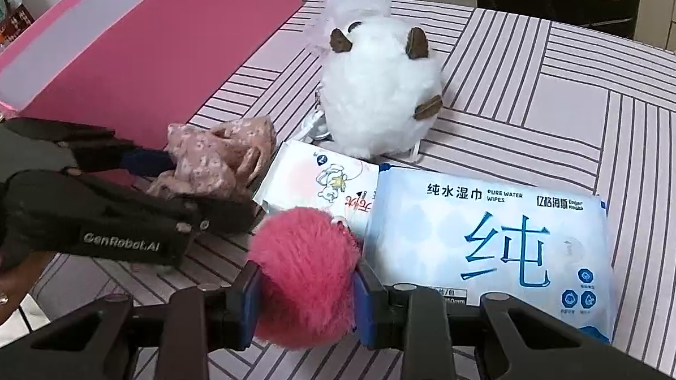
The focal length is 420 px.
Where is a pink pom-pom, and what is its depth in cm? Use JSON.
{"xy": [305, 276], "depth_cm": 12.9}
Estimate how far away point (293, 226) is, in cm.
13.8
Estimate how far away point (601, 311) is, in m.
0.140
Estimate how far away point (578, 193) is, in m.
0.198
